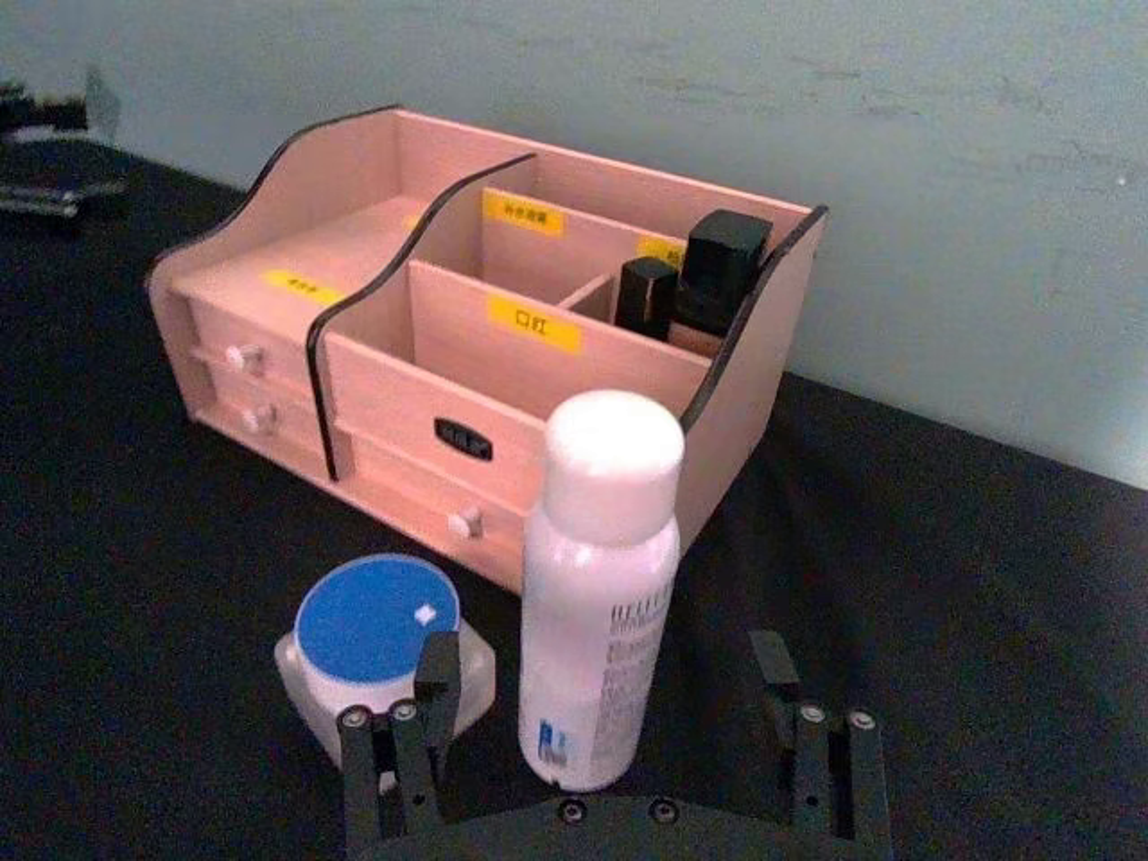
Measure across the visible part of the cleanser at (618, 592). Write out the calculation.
True size ≈ 4.0 cm
Opposite edges: (525, 586), (670, 596)
Size in pixels = √((670 - 525)² + (596 - 586)²) = 145 px
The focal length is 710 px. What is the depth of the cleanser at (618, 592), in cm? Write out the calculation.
Depth = focal length · true size / size in pixels = 710 · 4.0 / 145 = 19.6 cm
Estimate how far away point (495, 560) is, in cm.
32.4
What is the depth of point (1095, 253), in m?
0.37
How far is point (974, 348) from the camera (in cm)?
42.6
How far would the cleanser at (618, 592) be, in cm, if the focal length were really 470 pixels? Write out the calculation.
Depth = focal length · true size / size in pixels = 470 · 4.0 / 145 = 13.0 cm
